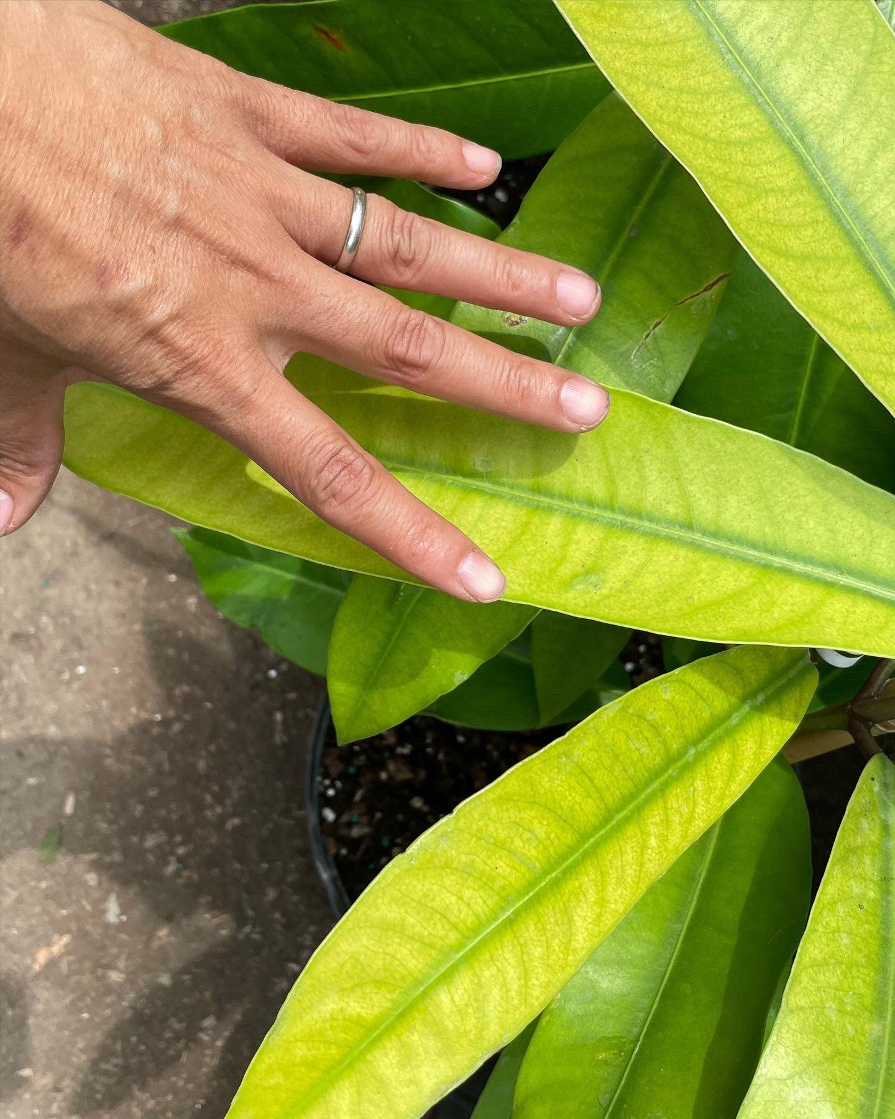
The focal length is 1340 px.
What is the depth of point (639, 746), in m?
0.304
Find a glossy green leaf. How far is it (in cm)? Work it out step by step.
Location: (642, 284)
Endpoints: (374, 732), (665, 155)
Size in the image = √((665 − 374)² + (732 − 155)²) = 646 px
True size ≈ 16.2 cm
Distance = focal length × true size ÷ size in the image = 1340 × 16.2 ÷ 646 = 33.6 cm
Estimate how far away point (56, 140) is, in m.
0.287
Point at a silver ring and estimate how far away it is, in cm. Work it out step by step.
Location: (353, 229)
Endpoints: (344, 271), (363, 190)
Size in the image = √((363 − 344)² + (271 − 190)²) = 83 px
True size ≈ 2.0 cm
Distance = focal length × true size ÷ size in the image = 1340 × 2.0 ÷ 83 = 32.3 cm
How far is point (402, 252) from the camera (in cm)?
32.6
